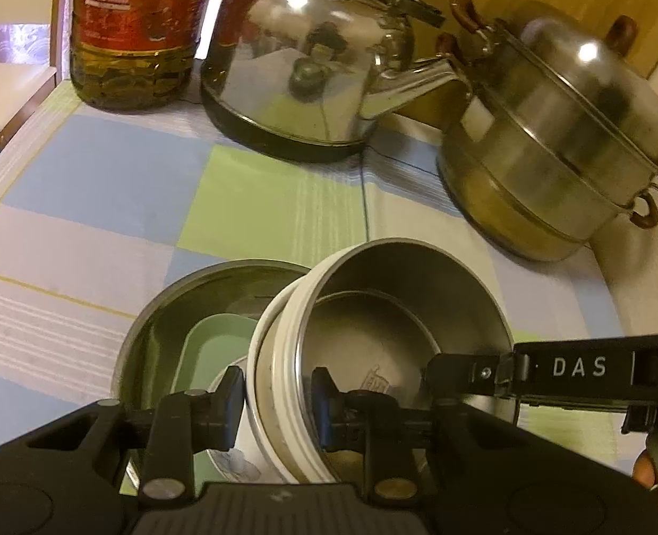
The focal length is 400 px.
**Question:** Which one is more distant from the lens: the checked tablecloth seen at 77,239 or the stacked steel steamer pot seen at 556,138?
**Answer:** the stacked steel steamer pot

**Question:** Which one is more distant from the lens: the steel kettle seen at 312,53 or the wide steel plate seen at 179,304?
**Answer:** the steel kettle

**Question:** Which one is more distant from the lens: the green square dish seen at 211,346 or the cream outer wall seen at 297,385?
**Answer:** the green square dish

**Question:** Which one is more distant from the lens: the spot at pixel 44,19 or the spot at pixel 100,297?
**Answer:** the spot at pixel 44,19

